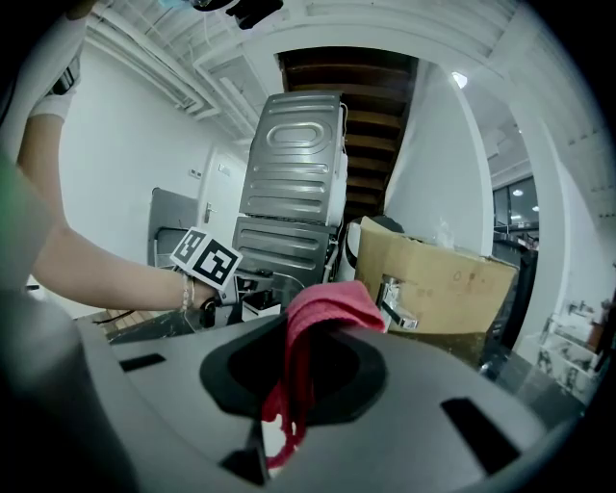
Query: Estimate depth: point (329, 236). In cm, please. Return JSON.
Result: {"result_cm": 64.2}
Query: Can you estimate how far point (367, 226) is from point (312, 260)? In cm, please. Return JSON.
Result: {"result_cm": 36.8}
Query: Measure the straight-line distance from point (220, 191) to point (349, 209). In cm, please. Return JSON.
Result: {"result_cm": 217.8}
